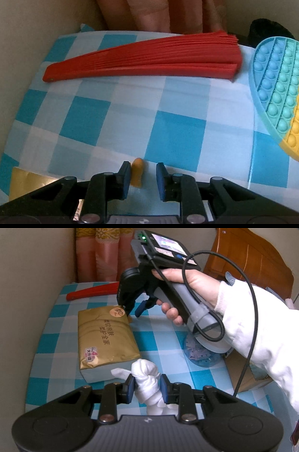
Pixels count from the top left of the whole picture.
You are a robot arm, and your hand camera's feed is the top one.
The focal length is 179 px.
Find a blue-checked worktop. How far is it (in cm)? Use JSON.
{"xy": [174, 115], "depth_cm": 18.7}
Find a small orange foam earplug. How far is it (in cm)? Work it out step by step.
Pixel: (137, 172)
Endpoints: (135, 187), (138, 157)
Size in pixels = √((138 − 135)² + (187 − 157)²) = 30 px
Actual size ≈ 2.9 cm
Depth = focal length × actual size ÷ size in pixels = 179 × 2.9 ÷ 30 = 17.3 cm
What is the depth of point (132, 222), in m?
0.06
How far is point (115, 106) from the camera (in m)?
0.20
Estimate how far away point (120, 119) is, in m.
0.20
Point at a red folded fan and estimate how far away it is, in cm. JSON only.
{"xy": [150, 62], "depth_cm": 19.9}
